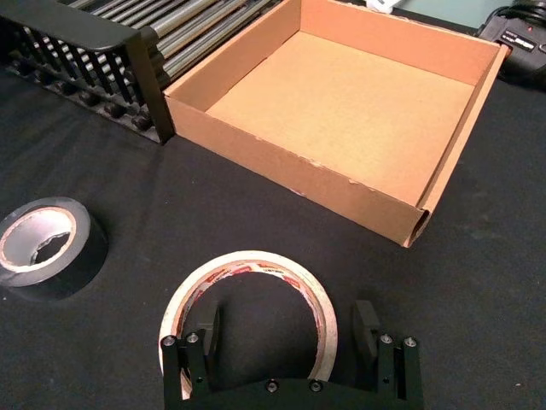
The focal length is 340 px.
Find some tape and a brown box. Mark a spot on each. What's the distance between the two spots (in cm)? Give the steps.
Tape: at (61, 234), depth ≈ 21.9 cm
Brown box: at (350, 104), depth ≈ 29.1 cm
Difference across the image ≈ 23.2 cm
Depth difference = 29.1 - 21.9 = 7.2 cm
Distance = √(difference across the image² + depth difference²) = √(23.2² + 7.2²) = 24.3 cm
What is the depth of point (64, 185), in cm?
24.7
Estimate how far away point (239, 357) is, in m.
0.176
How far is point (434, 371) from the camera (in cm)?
17.0
